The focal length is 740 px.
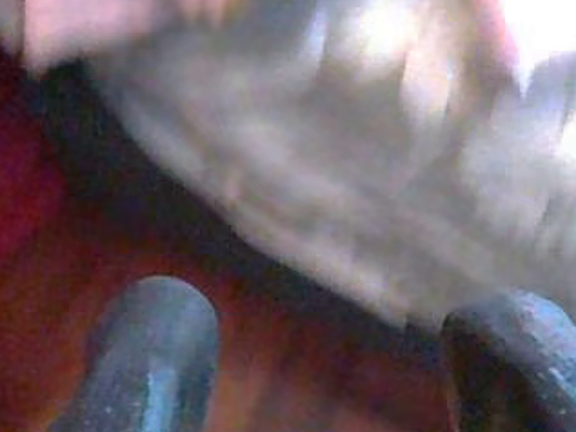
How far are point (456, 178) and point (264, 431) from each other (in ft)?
1.235

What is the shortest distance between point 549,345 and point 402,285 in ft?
1.328

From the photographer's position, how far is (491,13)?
321mm

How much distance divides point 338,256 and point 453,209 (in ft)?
0.360

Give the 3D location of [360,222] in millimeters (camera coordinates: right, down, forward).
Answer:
(43, 5, 444)

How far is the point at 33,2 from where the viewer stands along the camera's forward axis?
1.151 ft

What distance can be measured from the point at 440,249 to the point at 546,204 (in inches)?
3.01

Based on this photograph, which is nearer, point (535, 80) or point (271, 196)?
point (535, 80)

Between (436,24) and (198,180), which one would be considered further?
(198,180)

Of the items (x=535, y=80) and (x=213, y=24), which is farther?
(x=213, y=24)

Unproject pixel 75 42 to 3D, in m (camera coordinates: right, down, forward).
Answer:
(-0.102, -0.082, 0.358)

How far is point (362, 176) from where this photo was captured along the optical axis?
410 millimetres

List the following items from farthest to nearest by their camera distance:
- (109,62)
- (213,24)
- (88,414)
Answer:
(109,62) → (213,24) → (88,414)

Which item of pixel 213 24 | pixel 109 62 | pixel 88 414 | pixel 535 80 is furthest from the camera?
pixel 109 62

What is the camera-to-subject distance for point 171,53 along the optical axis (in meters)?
0.402

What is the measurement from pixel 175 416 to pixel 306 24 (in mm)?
317

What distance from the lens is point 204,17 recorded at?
34.0 centimetres

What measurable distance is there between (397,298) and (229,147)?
0.154m

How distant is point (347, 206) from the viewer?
0.437 metres

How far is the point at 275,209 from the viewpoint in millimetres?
474

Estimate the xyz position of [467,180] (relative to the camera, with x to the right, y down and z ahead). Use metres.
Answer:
(0.091, -0.017, 0.378)

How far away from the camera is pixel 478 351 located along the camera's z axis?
88 mm

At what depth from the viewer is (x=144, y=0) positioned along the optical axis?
0.350m
